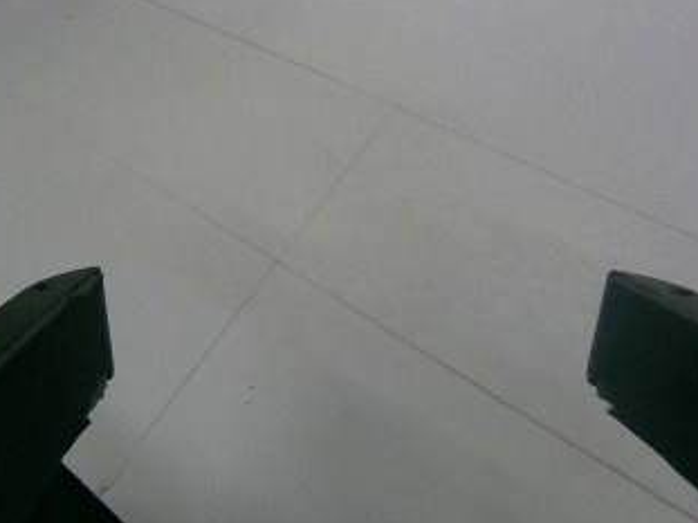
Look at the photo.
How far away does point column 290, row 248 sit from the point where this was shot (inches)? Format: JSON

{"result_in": 8.0}

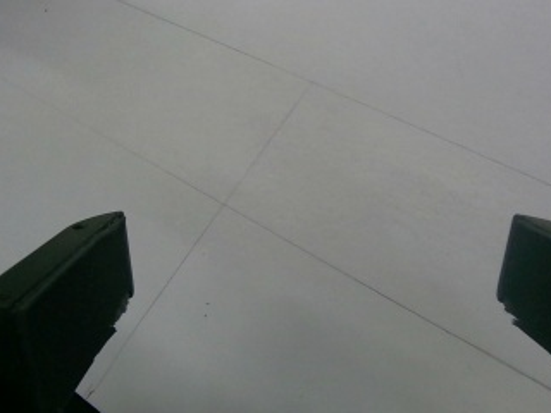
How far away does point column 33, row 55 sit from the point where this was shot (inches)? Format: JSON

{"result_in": 9.9}

